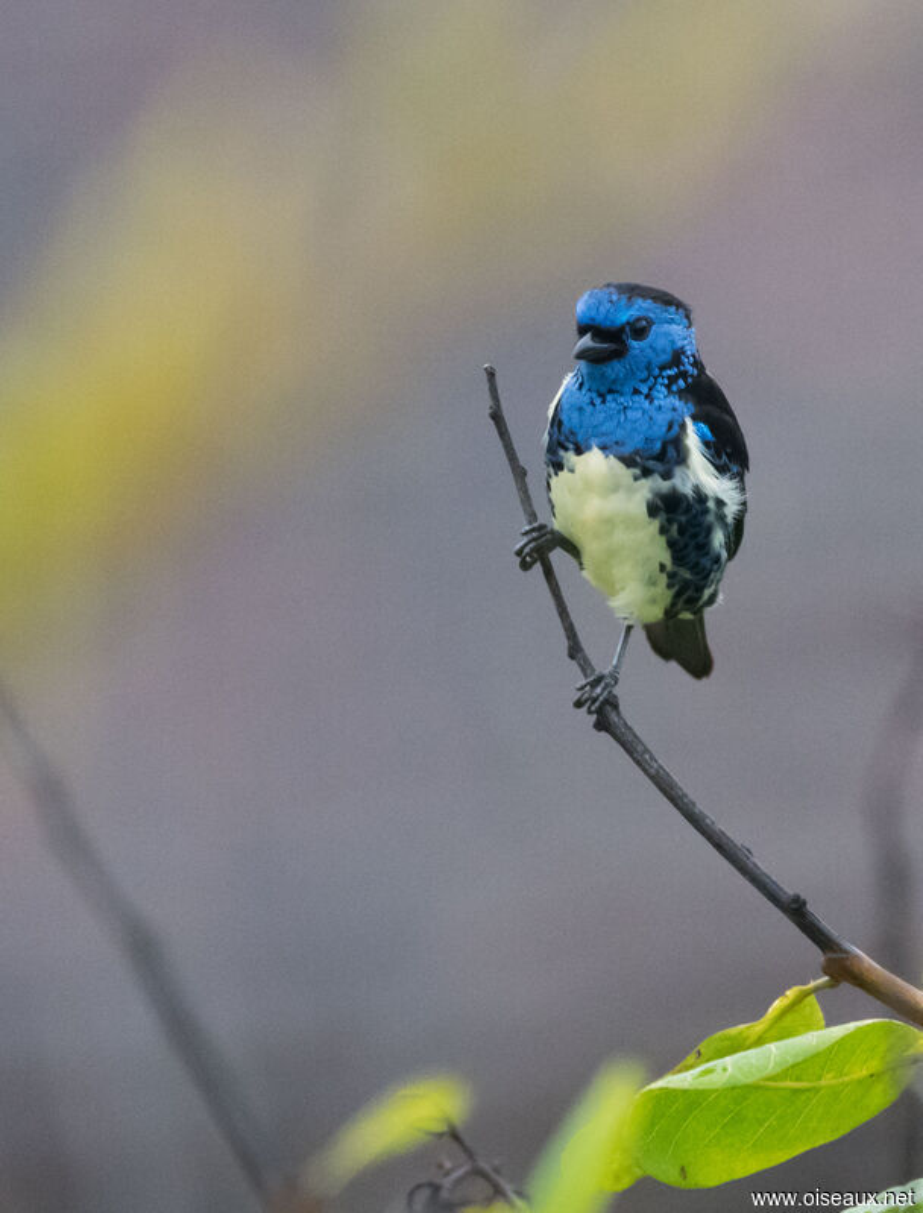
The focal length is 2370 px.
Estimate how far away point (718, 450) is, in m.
0.735
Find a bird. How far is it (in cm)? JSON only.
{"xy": [642, 477], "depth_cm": 73.4}
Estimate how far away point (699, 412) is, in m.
0.726
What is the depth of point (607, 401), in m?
0.732
